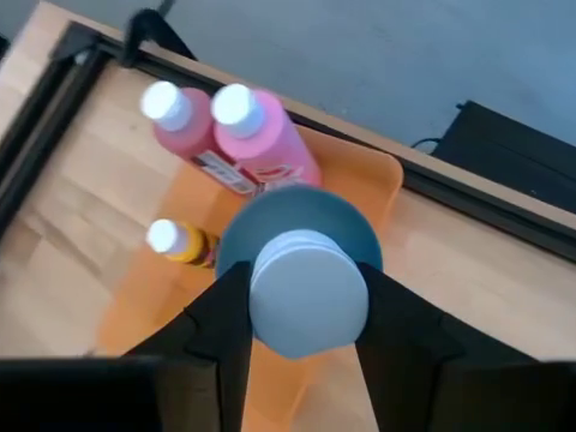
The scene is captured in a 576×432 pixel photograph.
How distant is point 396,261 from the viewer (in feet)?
1.141

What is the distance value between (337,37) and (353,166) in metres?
1.147

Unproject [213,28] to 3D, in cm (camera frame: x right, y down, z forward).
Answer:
(-29.5, -73.5, 150.0)

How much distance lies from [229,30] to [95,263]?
1.293 meters

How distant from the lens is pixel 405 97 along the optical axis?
1242mm

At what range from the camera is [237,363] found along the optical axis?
76 millimetres

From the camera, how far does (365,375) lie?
0.093 metres

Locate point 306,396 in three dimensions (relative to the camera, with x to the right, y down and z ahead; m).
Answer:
(0.016, 0.158, 0.343)

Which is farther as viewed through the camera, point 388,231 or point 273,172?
point 388,231

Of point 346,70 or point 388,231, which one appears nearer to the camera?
point 388,231

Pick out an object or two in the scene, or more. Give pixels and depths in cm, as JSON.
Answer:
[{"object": "grey bottle", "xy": [301, 269], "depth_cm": 8.9}, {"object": "yellow striped bottle", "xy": [177, 244], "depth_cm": 30.3}]

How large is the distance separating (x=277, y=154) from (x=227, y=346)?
8.28 inches

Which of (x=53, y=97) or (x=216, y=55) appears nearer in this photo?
(x=53, y=97)

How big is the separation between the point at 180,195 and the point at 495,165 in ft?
1.735

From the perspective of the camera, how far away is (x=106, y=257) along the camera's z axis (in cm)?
43.2

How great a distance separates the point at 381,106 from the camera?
4.120 ft

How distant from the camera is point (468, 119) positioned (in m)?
0.697

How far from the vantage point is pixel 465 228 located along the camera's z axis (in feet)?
1.111
